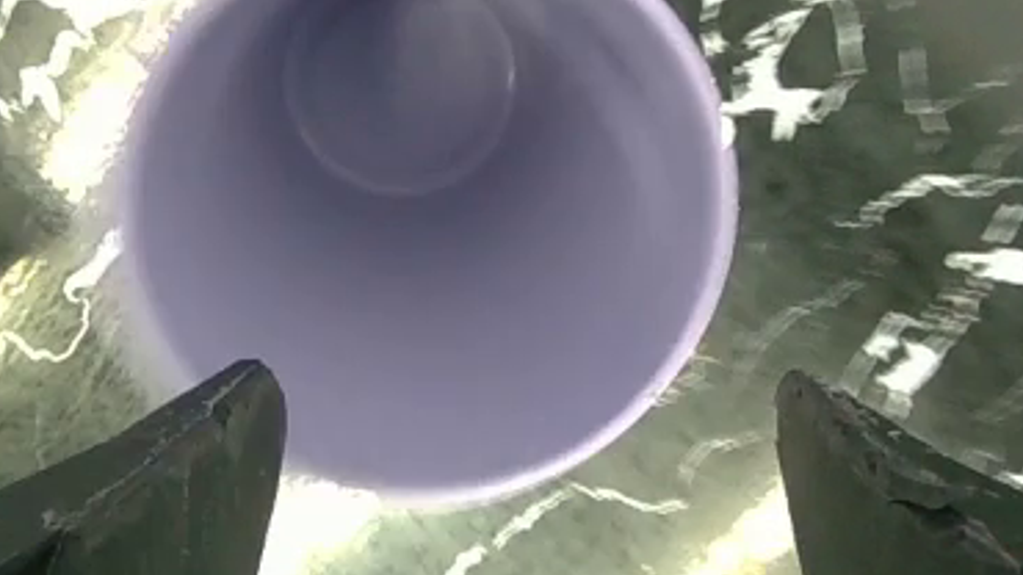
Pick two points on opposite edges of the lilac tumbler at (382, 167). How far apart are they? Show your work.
Real size ≈ 8.4 cm
Endpoints: (174, 35), (686, 359)
Apparent size = sqrt((686 - 174)^2 + (359 - 35)^2) = 606 px
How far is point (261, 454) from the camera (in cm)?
13.5
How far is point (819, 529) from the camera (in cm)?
12.9
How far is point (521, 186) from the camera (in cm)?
23.5
